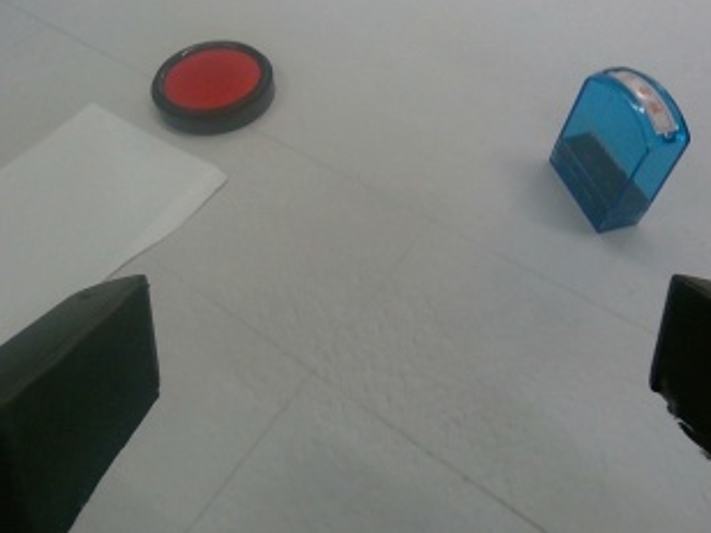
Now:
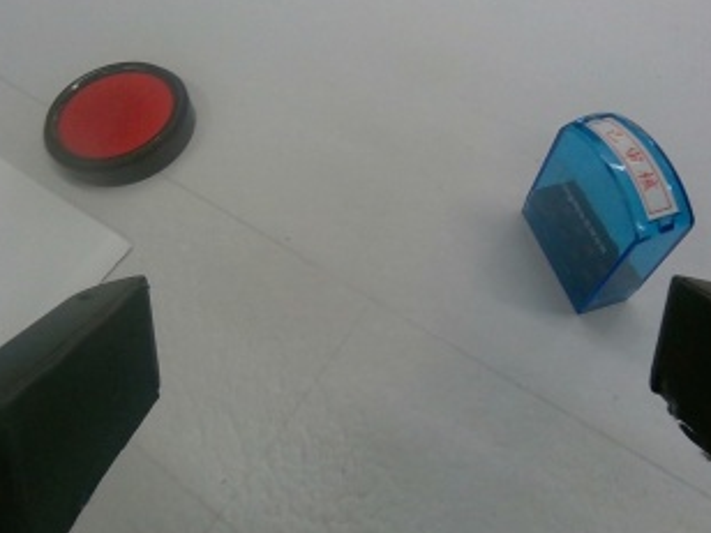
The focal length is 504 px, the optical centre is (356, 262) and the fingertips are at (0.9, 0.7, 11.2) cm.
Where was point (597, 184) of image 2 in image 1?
[614, 124]
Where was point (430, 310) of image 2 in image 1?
[478, 228]
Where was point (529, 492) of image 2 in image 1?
[566, 356]
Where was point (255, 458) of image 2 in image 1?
[340, 330]
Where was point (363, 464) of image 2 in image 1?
[431, 337]
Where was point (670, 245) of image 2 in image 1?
[675, 157]
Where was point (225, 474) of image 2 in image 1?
[316, 342]
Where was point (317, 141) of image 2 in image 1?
[377, 105]
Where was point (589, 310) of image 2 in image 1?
[607, 230]
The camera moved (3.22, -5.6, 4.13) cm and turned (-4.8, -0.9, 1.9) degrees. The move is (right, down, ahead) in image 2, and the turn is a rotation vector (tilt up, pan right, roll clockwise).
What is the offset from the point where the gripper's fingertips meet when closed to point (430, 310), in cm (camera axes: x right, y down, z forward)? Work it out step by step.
Same point in image 1: (478, 228)
Lens distortion: small
Corrected for the turn = (478, 228) rotated by (4.8, 0.9, -1.9) degrees = (486, 181)
Parallax in y = 181 − 310 = -129 px
Pixels from centre = 181 − 262 = -81 px
Depth = (focal length × move down − pixels from centre × move ahead) ÷ parallax = (504 × (-5.6) − (-81) × 4.13) ÷ (-129) = (-2822.4 − (-334.53)) ÷ (-129) = -2487.87 ÷ (-129) = 19.3 cm
Right of the camera = (x − centre x) × depth ÷ focal length = (430 − 356) × 19.3 ÷ 504 = 2.8 cm
Down from the camera = (y − centre y) × depth ÷ focal length = (310 − 262) × 19.3 ÷ 504 = 1.8 cm
Offset = (right, down, depth) − fingertips = (2.8, 1.8, 19.3) − (0.9, 0.7, 11.2) = (1.9, 1.1, 8.1) cm
Would the fingertips close on that exact spot? no
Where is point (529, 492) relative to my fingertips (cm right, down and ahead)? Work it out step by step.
Same point in image 1: (566, 356)
Lens distortion: small
Corrected for the turn = (566, 356) rotated by (4.8, 0.9, -1.9) degrees = (575, 306)
Parallax in y = 306 − 492 = -186 px
Pixels from centre = 306 − 262 = 44 px
Depth = (focal length × move down − pixels from centre × move ahead) ÷ parallax = (504 × (-5.6) − 44 × 4.13) ÷ (-186) = (-2822.4 − 181.72) ÷ (-186) = -3004.12 ÷ (-186) = 16.2 cm
Right of the camera = (x − centre x) × depth ÷ focal length = (529 − 356) × 16.2 ÷ 504 = 5.6 cm
Down from the camera = (y − centre y) × depth ÷ focal length = (492 − 262) × 16.2 ÷ 504 = 7.4 cm
Offset = (right, down, depth) − fingertips = (5.6, 7.4, 16.2) − (0.9, 0.7, 11.2) = (4.7, 6.7, 5.0) cm
Would the fingertips close on that exact spot? no
